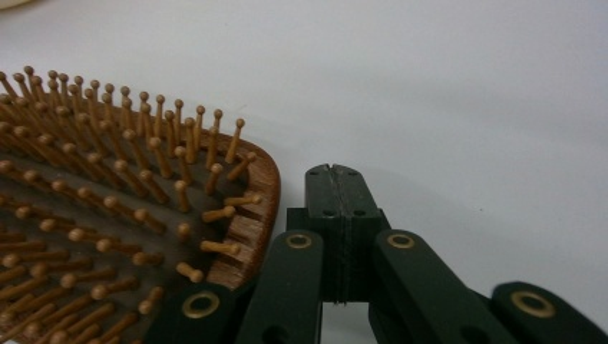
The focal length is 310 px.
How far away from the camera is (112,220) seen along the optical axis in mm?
93

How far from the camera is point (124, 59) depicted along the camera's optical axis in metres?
0.163

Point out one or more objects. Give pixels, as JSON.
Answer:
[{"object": "hairbrush", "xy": [131, 215]}]

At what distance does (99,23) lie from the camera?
0.588 feet

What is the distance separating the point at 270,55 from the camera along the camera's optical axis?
15.8cm

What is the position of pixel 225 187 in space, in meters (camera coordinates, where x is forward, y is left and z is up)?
(0.106, 0.026, -0.005)

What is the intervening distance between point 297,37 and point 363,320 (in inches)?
5.33

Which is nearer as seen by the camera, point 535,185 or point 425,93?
point 535,185

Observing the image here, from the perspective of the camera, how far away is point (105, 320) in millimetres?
81

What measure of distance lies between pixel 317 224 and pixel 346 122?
0.072 meters

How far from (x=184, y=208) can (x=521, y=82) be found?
15.1 centimetres

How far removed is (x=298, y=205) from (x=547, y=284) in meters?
0.086

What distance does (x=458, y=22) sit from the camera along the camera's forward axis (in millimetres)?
161

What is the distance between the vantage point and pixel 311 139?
0.132 meters

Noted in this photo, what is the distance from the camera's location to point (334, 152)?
0.422 feet

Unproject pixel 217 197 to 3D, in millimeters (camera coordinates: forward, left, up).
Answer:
(105, 29, -9)

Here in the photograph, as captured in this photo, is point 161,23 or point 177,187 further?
point 161,23

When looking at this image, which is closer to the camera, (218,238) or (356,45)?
(218,238)
